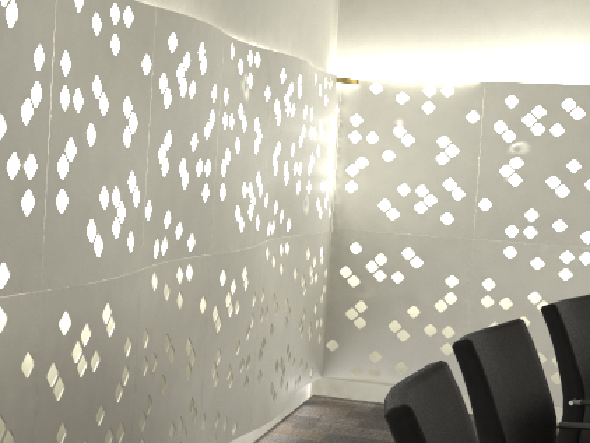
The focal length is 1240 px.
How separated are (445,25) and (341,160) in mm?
720

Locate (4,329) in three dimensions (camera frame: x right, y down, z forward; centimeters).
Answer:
(-56, 21, 237)

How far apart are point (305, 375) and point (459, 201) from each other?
0.96 meters

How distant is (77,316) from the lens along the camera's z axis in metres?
2.65

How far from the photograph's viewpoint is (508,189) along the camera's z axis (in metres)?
5.22

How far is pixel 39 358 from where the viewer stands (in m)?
2.51

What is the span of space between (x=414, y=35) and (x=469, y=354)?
334cm

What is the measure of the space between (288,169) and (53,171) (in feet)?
6.91

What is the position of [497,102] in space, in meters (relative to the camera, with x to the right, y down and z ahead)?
(0.82, -0.49, 5.21)

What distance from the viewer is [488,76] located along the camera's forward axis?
5357 mm

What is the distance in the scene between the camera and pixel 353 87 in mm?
5351

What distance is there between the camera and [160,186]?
318 centimetres

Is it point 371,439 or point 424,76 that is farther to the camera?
point 424,76

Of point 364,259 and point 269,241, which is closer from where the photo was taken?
point 269,241

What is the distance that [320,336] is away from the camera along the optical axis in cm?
536

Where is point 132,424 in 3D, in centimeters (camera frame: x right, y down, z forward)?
(-41, 51, 309)

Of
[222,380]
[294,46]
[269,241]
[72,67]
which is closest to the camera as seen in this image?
[72,67]

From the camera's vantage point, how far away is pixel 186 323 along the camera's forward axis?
3.49m

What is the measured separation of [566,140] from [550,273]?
0.54 metres

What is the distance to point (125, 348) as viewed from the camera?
10.4 ft

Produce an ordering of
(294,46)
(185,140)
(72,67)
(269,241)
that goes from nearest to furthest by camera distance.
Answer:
(72,67) < (185,140) < (269,241) < (294,46)

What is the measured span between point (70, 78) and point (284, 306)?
2.21 m

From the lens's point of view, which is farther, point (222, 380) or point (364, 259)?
point (364, 259)
